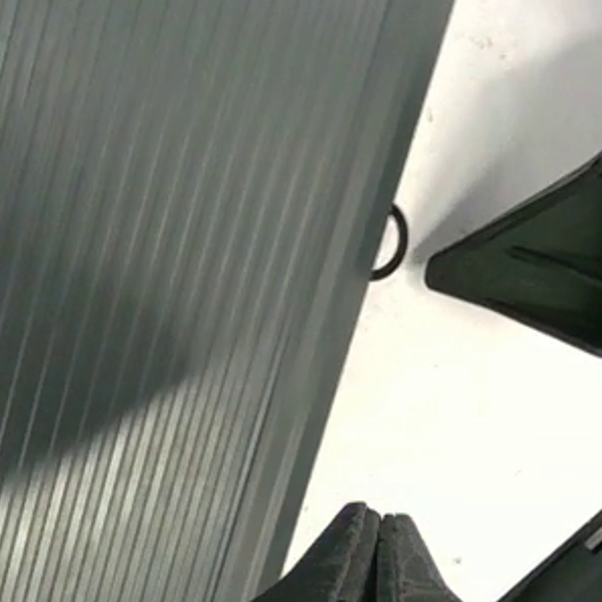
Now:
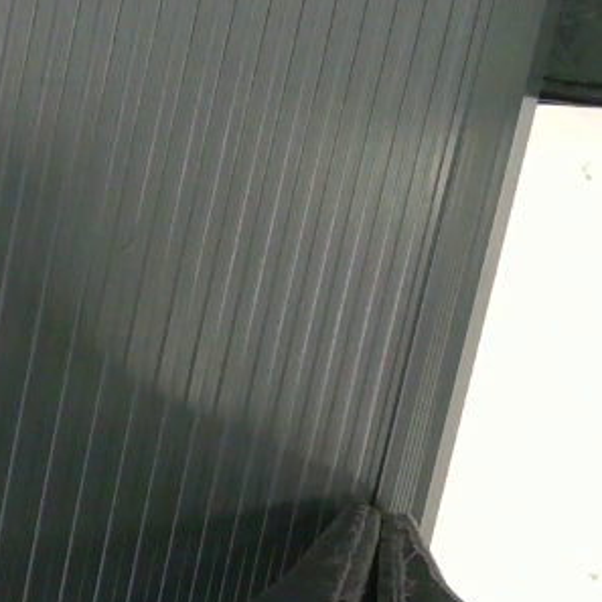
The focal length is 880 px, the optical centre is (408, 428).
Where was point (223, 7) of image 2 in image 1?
[141, 170]
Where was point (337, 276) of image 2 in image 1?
[216, 345]
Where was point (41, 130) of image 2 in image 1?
[14, 254]
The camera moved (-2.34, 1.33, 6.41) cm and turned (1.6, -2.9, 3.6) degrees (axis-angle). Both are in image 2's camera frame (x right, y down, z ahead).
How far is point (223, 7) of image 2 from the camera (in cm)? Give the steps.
Match in image 1: (141, 170)
Lens distortion: small
Without the rotation = (141, 170) rotated by (-1.6, 2.9, -3.6) degrees = (176, 215)
Shift in y = 215 − 7 = 208 px
Pixels from centre = 215 − 428 = -213 px
Depth = (focal length × move down − pixels from centre × move ahead) ÷ shift = (880 × 1.33 − (-213) × 6.41) ÷ 208 = (1170.4 − (-1365.33)) ÷ 208 = 2535.73 ÷ 208 = 12.2 cm
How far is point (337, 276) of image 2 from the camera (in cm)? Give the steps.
Match in image 1: (216, 345)
Lens distortion: small
Without the rotation = (216, 345) rotated by (-1.6, 2.9, -3.6) degrees = (259, 381)
Shift in y = 381 − 276 = 105 px
Pixels from centre = 381 − 428 = -47 px
Depth = (focal length × move down − pixels from centre × move ahead) ÷ shift = (880 × 1.33 − (-47) × 6.41) ÷ 105 = (1170.4 − (-301.27)) ÷ 105 = 1471.67 ÷ 105 = 14.0 cm
